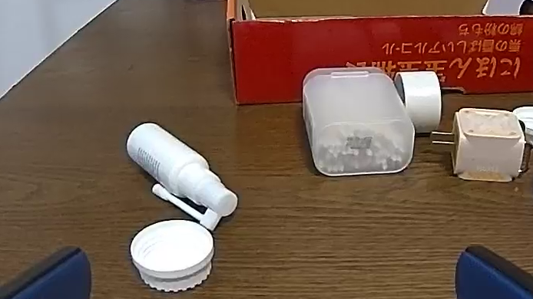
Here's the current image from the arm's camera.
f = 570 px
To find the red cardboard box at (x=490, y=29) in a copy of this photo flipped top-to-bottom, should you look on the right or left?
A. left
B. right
B
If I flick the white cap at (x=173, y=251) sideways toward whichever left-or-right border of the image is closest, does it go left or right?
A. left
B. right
A
